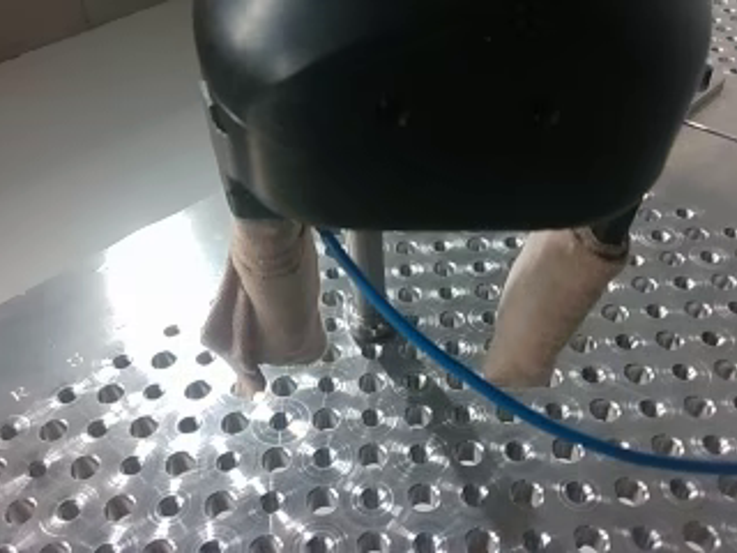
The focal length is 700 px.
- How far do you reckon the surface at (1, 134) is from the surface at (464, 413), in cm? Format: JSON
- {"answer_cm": 195.3}
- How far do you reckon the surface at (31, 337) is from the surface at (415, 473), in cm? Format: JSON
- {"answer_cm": 14.8}
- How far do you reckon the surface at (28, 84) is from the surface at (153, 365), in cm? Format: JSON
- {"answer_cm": 213.9}
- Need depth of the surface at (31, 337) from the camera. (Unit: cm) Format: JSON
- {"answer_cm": 25.1}
